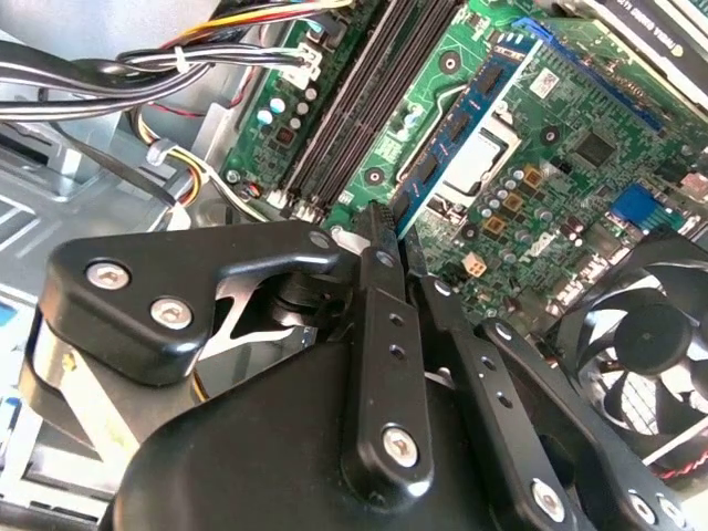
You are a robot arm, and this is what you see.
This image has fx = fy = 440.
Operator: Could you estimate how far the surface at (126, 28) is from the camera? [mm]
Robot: 234 millimeters.
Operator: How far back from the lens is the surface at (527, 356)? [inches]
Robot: 4.5 inches.
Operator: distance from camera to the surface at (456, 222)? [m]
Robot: 0.277 meters.
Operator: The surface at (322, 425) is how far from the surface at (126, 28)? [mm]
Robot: 251 millimeters.
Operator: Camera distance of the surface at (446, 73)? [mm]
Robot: 236 millimeters.
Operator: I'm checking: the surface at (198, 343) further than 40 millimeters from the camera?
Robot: Yes.
